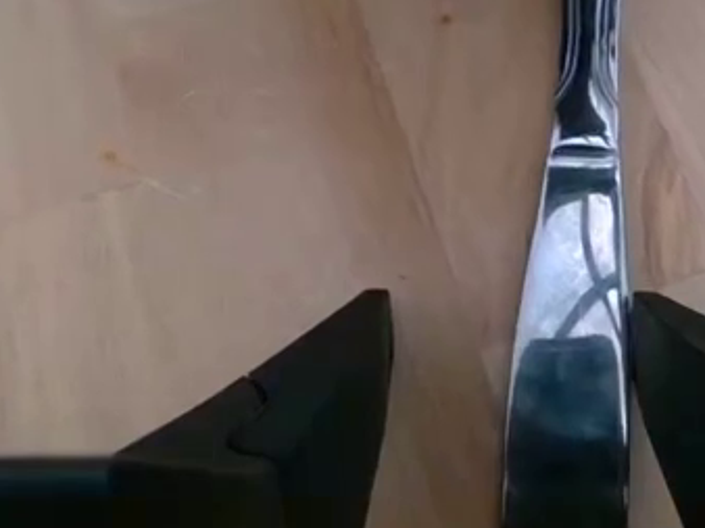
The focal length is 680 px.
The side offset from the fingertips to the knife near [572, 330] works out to seven millimetres right.
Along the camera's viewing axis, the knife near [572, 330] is ninety-three millimetres out.
